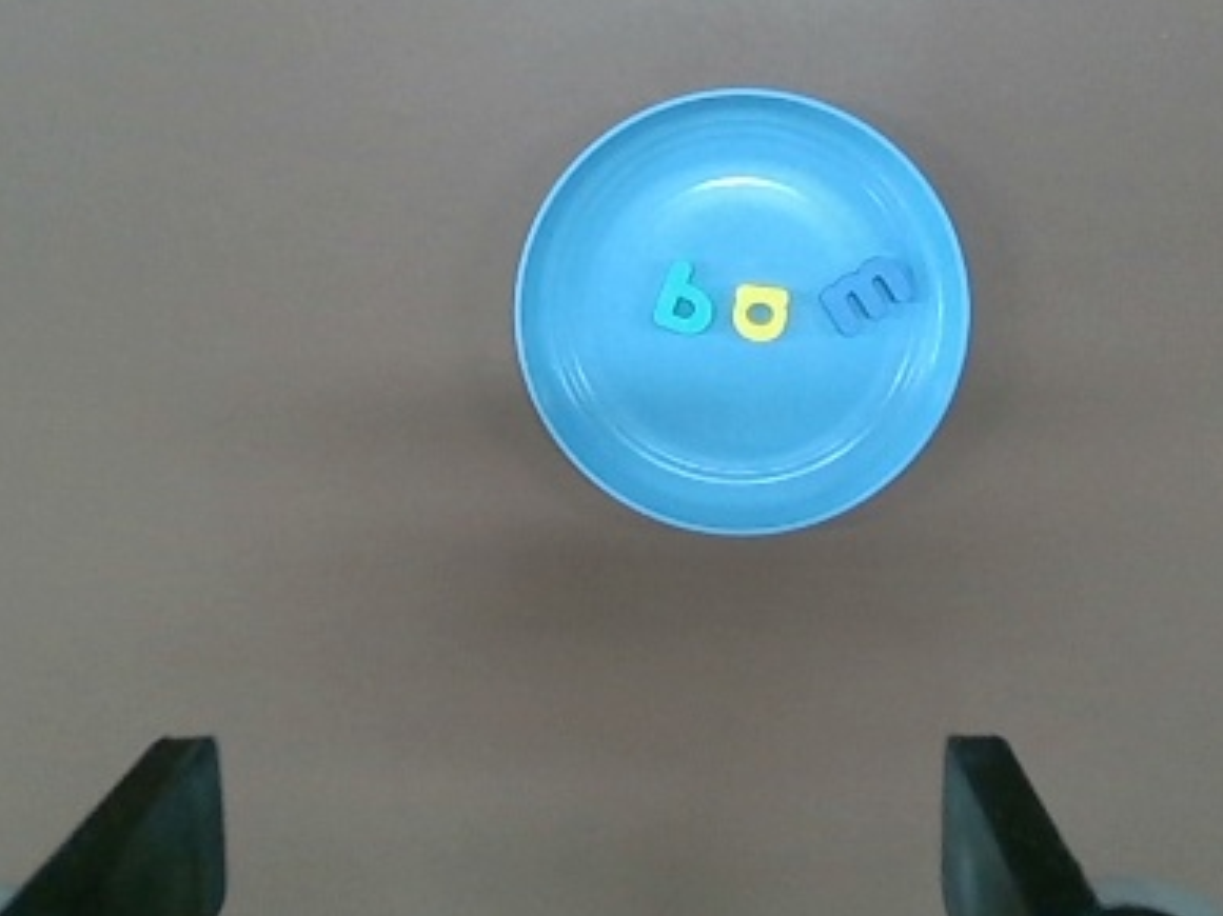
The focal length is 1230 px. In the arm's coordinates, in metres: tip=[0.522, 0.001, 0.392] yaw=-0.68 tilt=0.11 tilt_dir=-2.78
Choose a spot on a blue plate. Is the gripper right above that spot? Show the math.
Blue plate: at (741, 289)
Going straight down, the gripper lands at: (689, 282)
Error right in the image ≈ 0.023 m
Error up in the image ≈ -0.003 m
Image right, in the arm's axes = (cos(yaw), sin(yaw)) = (cos(-0.68), sin(-0.68)) = (0.778, -0.629)
Image up, in the arm's axes = (-sin(yaw), cos(yaw)) = (0.629, 0.778)
Move = error right · image right + error up · image up = 0.023 · (0.778, -0.629) + (-0.003) · (0.629, 0.778) = (0.016, -0.017) m
New position = tip + move = (0.522, 0.001) + (0.016, -0.017) = (0.538, -0.016) m
Distance to move = √(0.016² + (-0.017)²) = 0.023 m
Lined up (within 0.02 m)? 0.023 ≥ 0.02, so no
